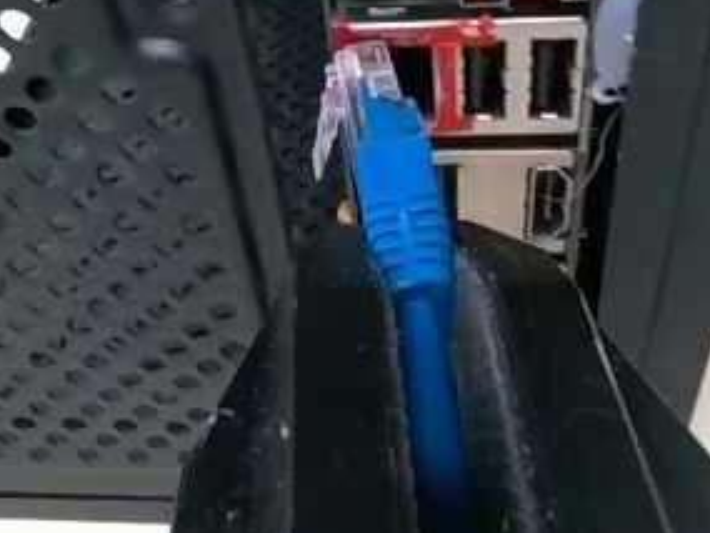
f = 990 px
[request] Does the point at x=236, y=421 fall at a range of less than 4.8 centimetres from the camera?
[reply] no
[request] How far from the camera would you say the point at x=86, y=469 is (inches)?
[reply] 8.4 inches from the camera.
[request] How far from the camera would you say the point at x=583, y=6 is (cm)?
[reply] 12.3 centimetres or so.
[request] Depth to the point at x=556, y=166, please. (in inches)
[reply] Roughly 5.6 inches from the viewpoint.
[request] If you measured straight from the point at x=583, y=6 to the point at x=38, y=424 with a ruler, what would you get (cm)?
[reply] 13.7 centimetres or so.
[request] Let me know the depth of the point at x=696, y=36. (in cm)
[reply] 12.3 centimetres.
